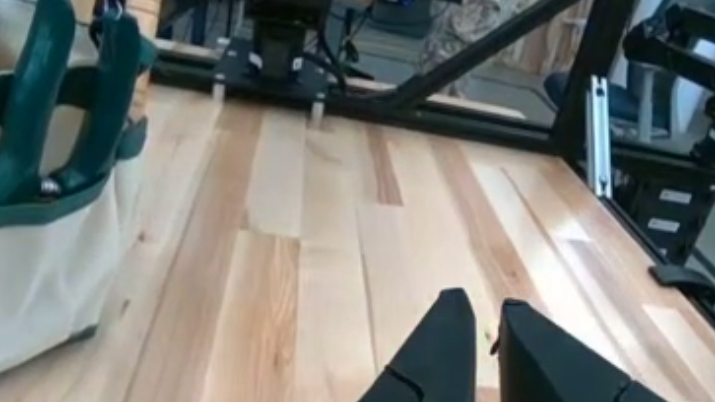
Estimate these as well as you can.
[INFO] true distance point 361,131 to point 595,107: 27.3 centimeters
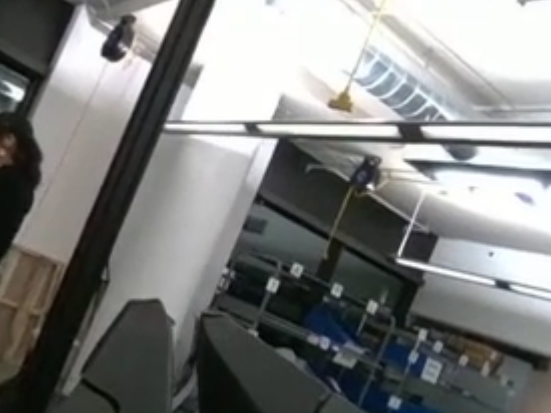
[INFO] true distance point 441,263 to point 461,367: 79.3 centimeters
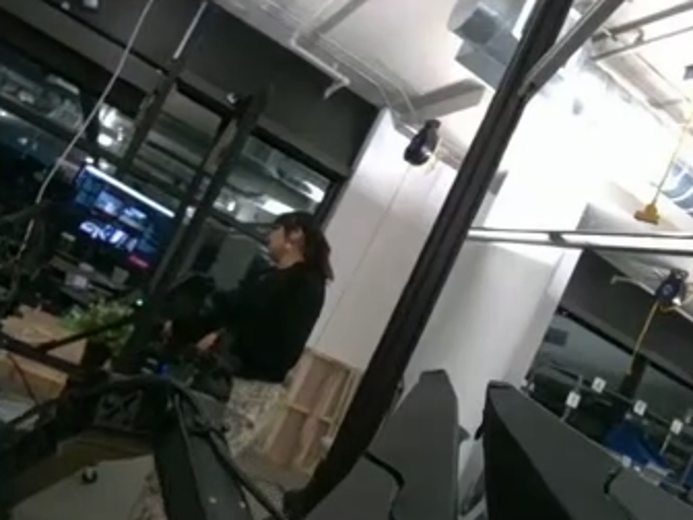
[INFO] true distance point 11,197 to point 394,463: 451.6 centimeters
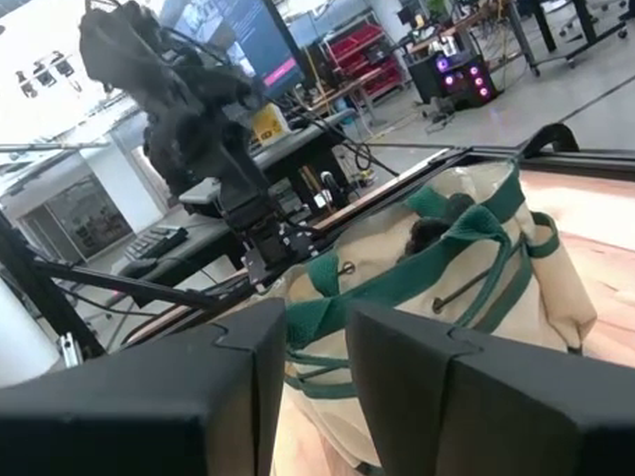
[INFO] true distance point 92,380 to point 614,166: 59.6 centimeters
